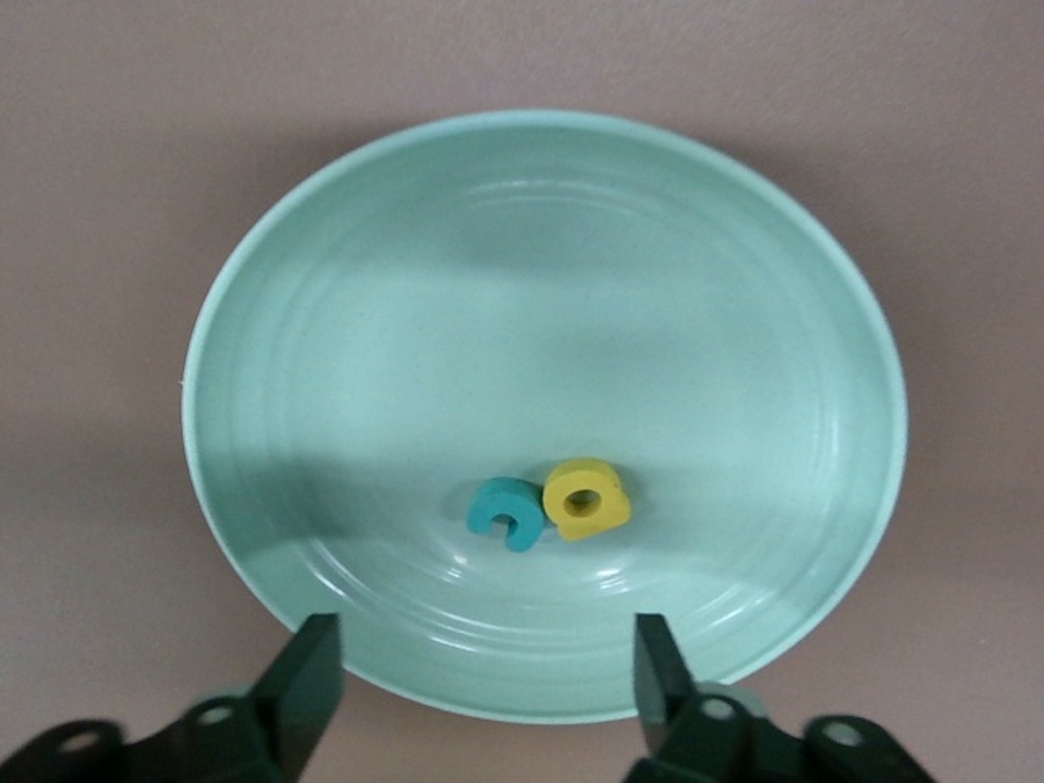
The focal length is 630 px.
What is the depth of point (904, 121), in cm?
15.5
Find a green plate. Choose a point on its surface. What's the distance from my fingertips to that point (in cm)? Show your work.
Where the fingertips would meet: at (487, 637), depth ≈ 16.4 cm
Green plate: at (539, 278), depth ≈ 17.3 cm
Forward = object depth − fingertip depth = 17.3 − 16.4 = 0.9 cm
Right of the fingertips ≈ 1.4 cm
Down from the fingertips ≈ -9.5 cm
Straight-line distance = √(forward² + right² + down²) = √(0.9² + 1.4² + (-9.5)²) = 9.6 cm
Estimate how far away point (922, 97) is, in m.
0.152
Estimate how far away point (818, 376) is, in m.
0.173
